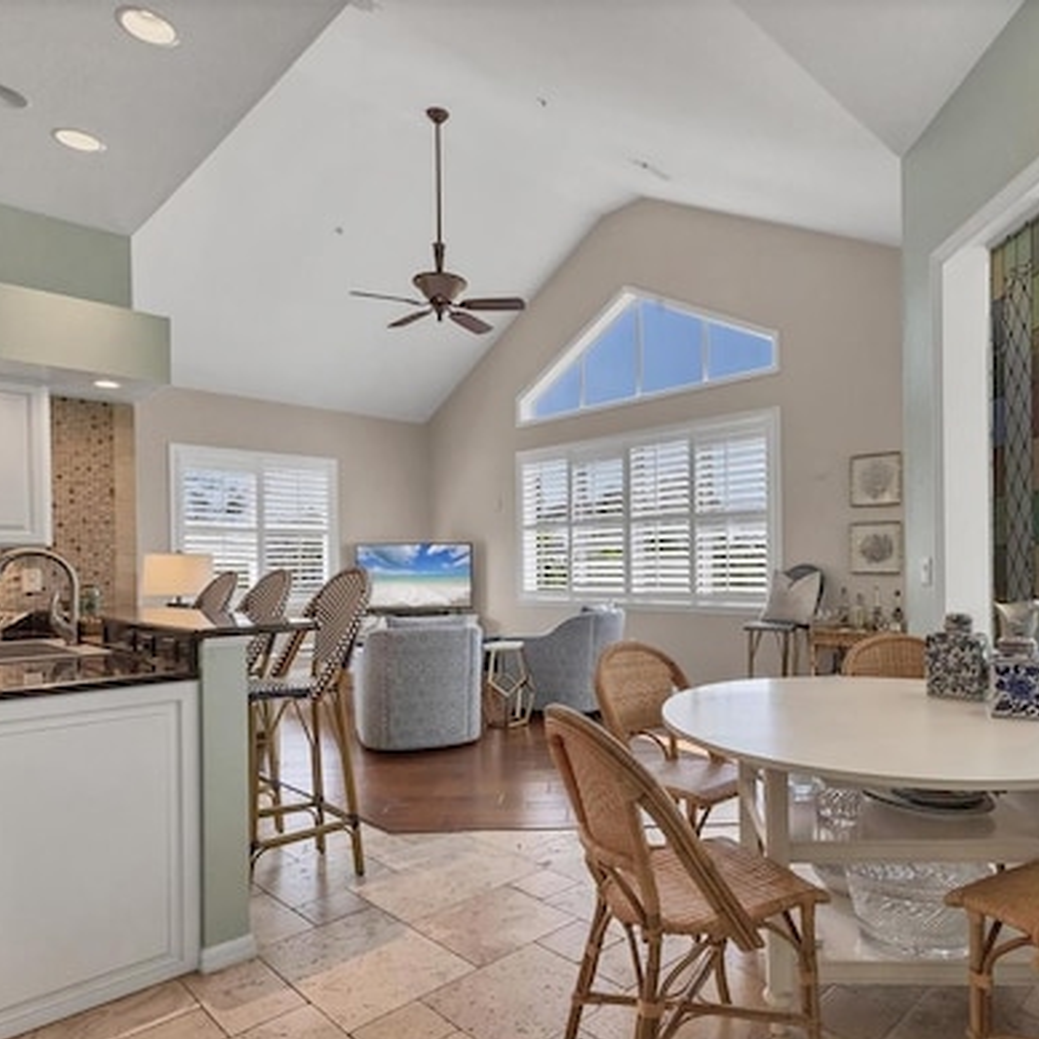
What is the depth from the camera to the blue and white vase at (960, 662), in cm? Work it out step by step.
Opposite edges: (956, 613), (956, 700)
Actual size across the view ≈ 25.6 cm
Apparent size = 700 − 613 = 87 px
Focal length ≈ 760 px
Depth = focal length × actual size / apparent size = 760 × 25.6 / 87 = 223.6 cm
